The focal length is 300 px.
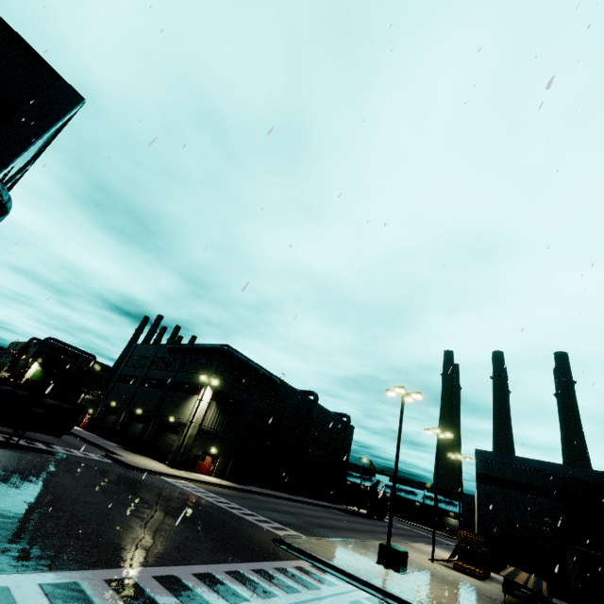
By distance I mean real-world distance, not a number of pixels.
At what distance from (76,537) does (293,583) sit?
295 inches

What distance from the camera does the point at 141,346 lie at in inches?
2064

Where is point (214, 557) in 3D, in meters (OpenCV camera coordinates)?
(-3.24, 9.47, 11.20)

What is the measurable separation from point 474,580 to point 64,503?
26636 millimetres

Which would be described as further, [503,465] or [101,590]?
[503,465]

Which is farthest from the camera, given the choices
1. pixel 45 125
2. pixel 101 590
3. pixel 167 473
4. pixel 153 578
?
pixel 167 473

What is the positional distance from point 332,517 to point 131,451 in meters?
25.8

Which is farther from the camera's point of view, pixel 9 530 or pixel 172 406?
pixel 172 406

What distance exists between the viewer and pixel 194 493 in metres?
23.5

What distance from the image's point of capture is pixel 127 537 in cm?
1051

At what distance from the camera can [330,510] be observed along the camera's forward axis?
45594mm

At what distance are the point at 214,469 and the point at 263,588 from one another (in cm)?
3094

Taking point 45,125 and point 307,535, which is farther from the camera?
point 307,535

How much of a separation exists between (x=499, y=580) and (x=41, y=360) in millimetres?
96876

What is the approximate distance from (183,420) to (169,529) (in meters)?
25.5

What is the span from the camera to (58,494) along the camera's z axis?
12875mm

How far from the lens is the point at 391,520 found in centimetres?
1761

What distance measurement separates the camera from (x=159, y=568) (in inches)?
351

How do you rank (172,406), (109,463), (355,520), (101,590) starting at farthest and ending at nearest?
(355,520), (172,406), (109,463), (101,590)

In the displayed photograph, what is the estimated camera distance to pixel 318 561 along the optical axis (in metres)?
14.4

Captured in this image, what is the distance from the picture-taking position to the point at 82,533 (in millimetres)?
9664

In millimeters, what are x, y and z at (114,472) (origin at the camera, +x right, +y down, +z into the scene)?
(-13511, 12286, 21781)

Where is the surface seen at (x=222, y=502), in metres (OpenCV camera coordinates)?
(-6.11, 15.38, 23.16)
